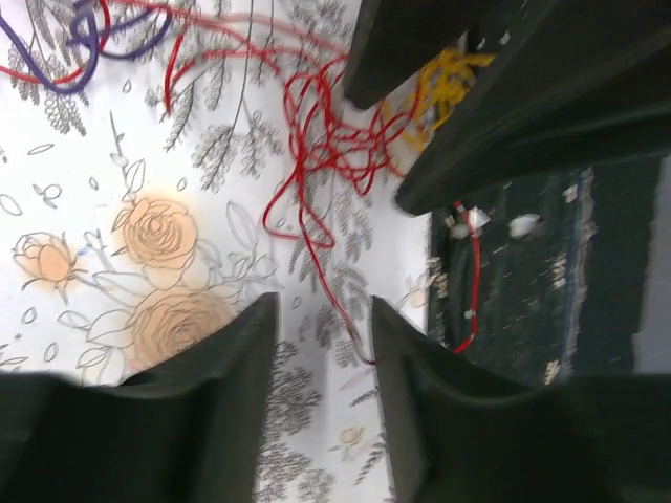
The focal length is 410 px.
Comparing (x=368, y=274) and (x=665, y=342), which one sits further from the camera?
(x=665, y=342)

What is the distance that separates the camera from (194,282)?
0.161 meters

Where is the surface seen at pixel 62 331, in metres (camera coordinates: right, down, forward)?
(-0.098, 0.028, 0.150)

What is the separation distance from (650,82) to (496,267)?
0.142 m

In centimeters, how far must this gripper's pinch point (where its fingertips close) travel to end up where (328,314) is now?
3.1

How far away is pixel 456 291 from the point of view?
7.99 inches

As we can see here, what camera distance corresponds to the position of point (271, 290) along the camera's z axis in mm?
170

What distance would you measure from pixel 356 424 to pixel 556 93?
170 millimetres

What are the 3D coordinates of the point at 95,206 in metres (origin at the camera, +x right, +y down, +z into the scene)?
(-0.083, -0.017, 0.146)

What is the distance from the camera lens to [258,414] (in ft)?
0.349

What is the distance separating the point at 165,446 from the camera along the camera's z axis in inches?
2.11

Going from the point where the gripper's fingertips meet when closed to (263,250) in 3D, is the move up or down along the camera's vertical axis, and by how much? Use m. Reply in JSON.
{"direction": "up", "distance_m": 0.020}

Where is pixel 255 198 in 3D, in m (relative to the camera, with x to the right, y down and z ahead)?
(-0.028, -0.022, 0.162)

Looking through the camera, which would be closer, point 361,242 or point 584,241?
point 361,242

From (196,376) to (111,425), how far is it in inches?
1.36

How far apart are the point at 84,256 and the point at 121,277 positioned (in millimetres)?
14

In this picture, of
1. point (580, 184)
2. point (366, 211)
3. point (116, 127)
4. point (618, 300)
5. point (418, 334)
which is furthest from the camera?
point (618, 300)

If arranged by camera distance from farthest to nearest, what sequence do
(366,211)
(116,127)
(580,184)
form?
(580,184), (366,211), (116,127)

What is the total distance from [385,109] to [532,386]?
170mm

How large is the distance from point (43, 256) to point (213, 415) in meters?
0.117

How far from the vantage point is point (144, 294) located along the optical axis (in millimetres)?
156

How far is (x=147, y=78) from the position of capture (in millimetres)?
143

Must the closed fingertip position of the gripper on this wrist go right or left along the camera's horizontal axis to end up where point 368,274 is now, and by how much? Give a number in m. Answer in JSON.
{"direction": "right", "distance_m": 0.020}

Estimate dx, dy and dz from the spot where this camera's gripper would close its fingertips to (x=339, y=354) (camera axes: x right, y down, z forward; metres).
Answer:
(0.007, 0.027, 0.035)

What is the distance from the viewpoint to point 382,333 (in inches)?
4.35

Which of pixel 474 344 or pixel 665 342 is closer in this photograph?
pixel 474 344

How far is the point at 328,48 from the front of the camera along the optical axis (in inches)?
6.28
